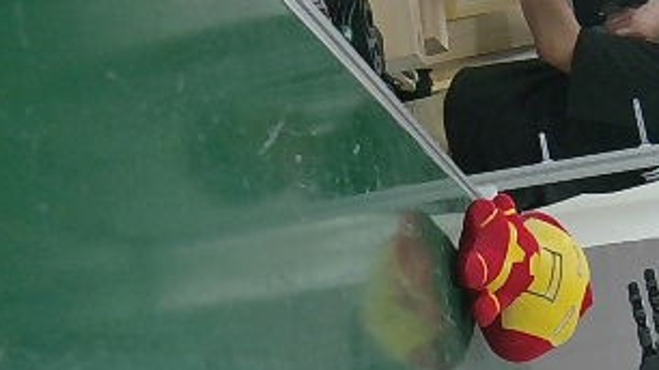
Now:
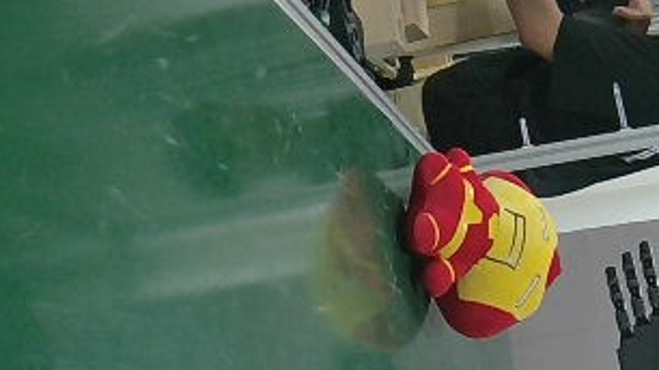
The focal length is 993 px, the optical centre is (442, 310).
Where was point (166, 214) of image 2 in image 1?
[211, 251]
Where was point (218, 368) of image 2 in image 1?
out of view
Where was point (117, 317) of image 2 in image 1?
[166, 359]
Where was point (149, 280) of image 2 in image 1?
[196, 319]
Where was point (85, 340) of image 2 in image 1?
out of view
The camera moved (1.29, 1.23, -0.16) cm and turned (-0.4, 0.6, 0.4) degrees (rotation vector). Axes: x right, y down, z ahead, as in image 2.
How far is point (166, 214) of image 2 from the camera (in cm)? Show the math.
Same point in image 1: (211, 251)
Lens distortion: small
Corrected for the turn = (211, 251) rotated by (0.4, -0.6, -0.4) degrees = (199, 246)
Shift in x = 199 - 166 = 33 px
Pixels from centre = 199 - 442 = -243 px
Depth = (focal length × move right - pixels from centre × move ahead) / shift = (993 × 1.29 - (-243) × (-0.16)) / 33 = (1280.97 - 38.88) / 33 = 1242.09 / 33 = 37.6 cm
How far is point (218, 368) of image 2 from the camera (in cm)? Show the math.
Same point in image 1: out of view, so can't triangulate
Depth by eye ≈ 40.8 cm
